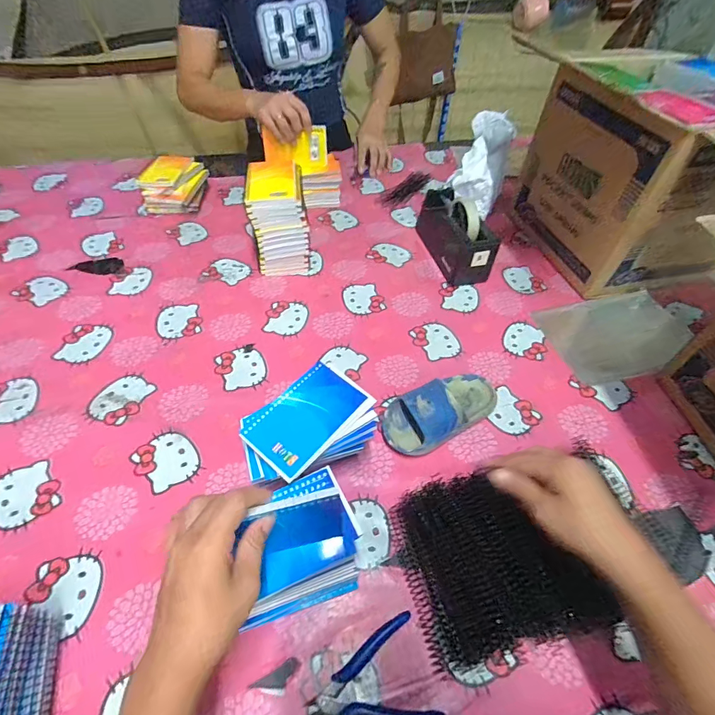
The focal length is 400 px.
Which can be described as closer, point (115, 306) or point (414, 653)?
point (414, 653)

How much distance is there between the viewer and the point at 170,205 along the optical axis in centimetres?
84.5

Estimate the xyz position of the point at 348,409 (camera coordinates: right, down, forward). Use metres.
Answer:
(-0.010, 0.061, 0.468)

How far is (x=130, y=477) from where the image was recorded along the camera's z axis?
1.647ft

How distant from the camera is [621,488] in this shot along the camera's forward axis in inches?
19.49

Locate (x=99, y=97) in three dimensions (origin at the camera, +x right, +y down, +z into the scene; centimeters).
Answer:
(-90.7, -91.5, 140.6)

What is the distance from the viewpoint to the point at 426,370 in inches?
24.52

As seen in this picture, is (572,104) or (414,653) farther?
(572,104)

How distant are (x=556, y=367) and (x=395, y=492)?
0.339m

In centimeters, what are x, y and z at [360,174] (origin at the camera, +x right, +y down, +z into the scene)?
(0.9, -46.1, 100.5)

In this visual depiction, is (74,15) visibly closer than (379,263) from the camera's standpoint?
No

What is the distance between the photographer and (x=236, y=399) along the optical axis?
0.583 meters

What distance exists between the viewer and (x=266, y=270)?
756 millimetres

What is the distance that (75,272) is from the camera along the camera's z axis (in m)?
0.746

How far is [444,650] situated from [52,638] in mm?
379

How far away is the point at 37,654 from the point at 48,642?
1.9 centimetres

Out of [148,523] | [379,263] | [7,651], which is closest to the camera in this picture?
[7,651]

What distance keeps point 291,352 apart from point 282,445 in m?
0.230

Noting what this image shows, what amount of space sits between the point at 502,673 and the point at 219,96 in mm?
1244

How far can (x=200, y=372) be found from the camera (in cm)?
61.1

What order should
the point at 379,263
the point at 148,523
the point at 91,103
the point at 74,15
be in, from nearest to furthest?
the point at 148,523 → the point at 379,263 → the point at 74,15 → the point at 91,103

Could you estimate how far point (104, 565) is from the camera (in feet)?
1.447

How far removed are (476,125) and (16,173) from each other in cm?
108.5
